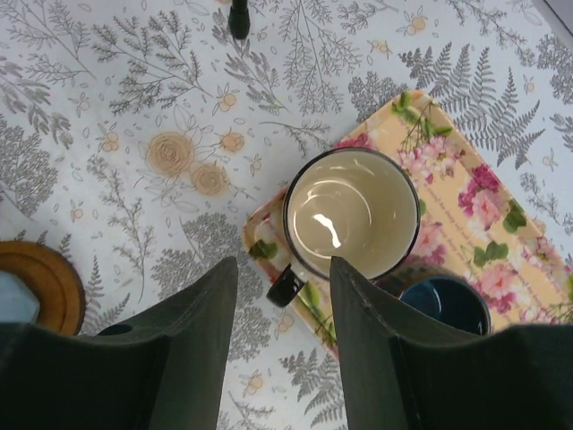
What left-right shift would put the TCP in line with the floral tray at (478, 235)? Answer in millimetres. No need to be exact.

177 millimetres right

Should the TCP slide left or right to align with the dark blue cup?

right

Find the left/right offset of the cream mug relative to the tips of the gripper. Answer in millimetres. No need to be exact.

58 millimetres right

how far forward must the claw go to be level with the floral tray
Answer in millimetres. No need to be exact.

around 115 millimetres

